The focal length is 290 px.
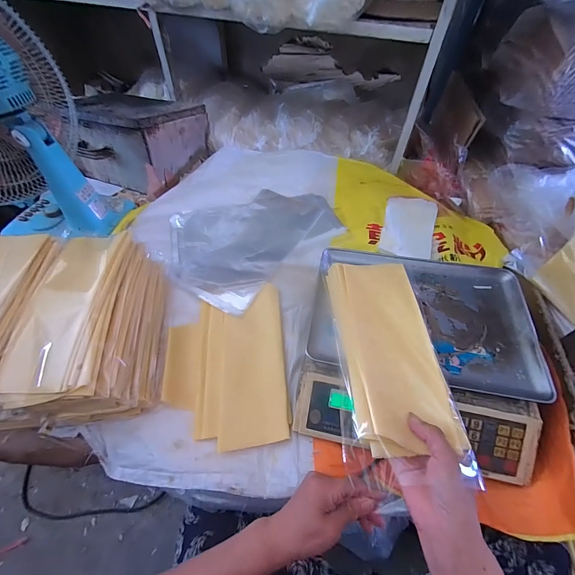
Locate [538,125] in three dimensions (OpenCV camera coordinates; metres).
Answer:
(0.576, -0.372, 0.676)

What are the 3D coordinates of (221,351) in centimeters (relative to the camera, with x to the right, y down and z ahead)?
(-11.8, 11.3, 52.3)

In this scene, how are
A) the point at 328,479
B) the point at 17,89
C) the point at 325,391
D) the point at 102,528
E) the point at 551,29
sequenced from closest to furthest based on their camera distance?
the point at 328,479 < the point at 325,391 < the point at 17,89 < the point at 551,29 < the point at 102,528

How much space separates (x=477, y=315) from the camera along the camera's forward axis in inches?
18.84

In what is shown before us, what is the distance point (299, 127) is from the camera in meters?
0.899

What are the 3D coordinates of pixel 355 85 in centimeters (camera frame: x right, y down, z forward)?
(25.1, -74.2, 108.2)

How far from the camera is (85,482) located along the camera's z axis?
0.814 metres

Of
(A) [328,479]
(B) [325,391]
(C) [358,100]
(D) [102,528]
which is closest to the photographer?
(A) [328,479]

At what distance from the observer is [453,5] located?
23.38 inches

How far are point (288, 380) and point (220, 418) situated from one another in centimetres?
12.4

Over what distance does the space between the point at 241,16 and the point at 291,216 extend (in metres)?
0.454

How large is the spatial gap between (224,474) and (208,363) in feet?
0.556

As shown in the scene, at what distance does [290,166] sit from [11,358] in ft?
2.451

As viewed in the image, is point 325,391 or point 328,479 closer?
point 328,479

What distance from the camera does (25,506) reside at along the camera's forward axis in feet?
2.563

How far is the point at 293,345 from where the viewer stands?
53.9cm

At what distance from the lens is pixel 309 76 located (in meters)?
1.437

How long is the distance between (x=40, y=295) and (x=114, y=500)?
657mm

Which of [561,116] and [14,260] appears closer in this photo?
[14,260]

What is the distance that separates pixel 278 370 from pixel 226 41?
126.7cm

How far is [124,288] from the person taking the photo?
49.3 centimetres

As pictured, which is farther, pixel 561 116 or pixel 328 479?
pixel 561 116

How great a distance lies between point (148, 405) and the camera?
45.2 centimetres
